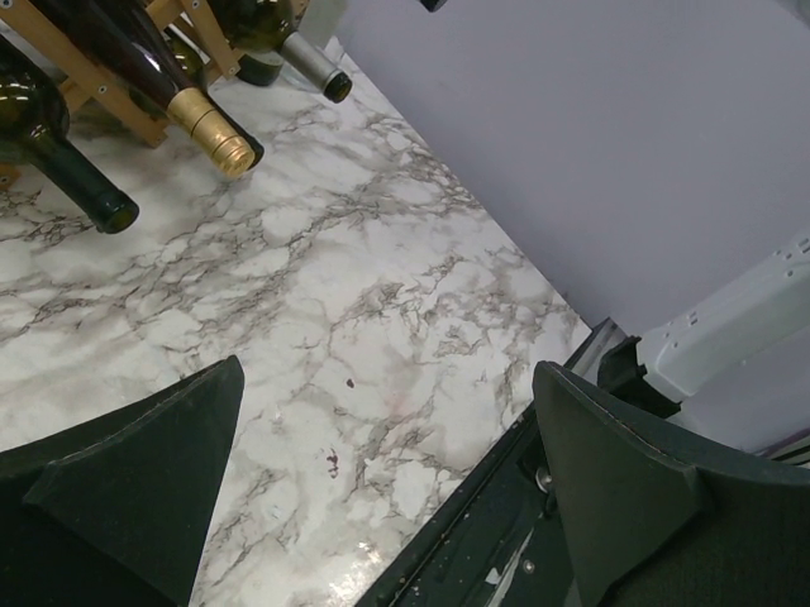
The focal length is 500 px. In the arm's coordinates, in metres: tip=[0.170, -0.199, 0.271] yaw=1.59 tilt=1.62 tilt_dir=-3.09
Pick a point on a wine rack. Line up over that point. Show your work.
Wine rack: pixel (89, 82)
Where the gripper would land: (183, 578)
Gap right in the picture ≈ -0.188 m
Gap up in the picture ≈ 0.304 m
Picture right, in the arm's axes = (cos(yaw), sin(yaw)) = (cos(1.59), sin(1.59)) = (-0.019, 1.000)
Picture up, in the arm's axes = (-sin(yaw), cos(yaw)) = (-1.000, -0.019)
Move = gap right · picture right + gap up · picture up = -0.188 · (-0.019, 1.000) + 0.304 · (-1.000, -0.019) = (-0.300, -0.194) m
New position = tip + move = (0.170, -0.199) + (-0.300, -0.194) = (-0.130, -0.393) m
Length of the move = √((-0.300)² + (-0.194)²) = 0.357 m
Lined up before the move (within 0.02 m)? 0.357 ≥ 0.02, so no
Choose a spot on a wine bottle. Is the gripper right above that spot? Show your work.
Wine bottle: pixel (257, 25)
Where the gripper would land: (183, 578)
Gap right in the picture ≈ -0.098 m, after correcting for the viewing angle (in raw pixels, the point is right of the landing spot)
Gap up in the picture ≈ 0.417 m
Picture right, in the arm's axes = (cos(yaw), sin(yaw)) = (cos(1.59), sin(1.59)) = (-0.019, 1.000)
Picture up, in the arm's axes = (-sin(yaw), cos(yaw)) = (-1.000, -0.019)
Move = gap right · picture right + gap up · picture up = -0.098 · (-0.019, 1.000) + 0.417 · (-1.000, -0.019) = (-0.415, -0.106) m
New position = tip + move = (0.170, -0.199) + (-0.415, -0.106) = (-0.245, -0.305) m
Length of the move = √((-0.415)² + (-0.106)²) = 0.428 m
Lined up (within 0.02 m)? 0.428 ≥ 0.02, so no
